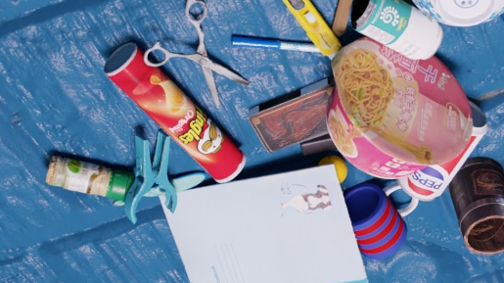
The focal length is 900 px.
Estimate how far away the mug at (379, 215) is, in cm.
122.7
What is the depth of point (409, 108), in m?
1.019
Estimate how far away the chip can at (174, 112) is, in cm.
110.5
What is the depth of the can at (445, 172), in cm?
115.2
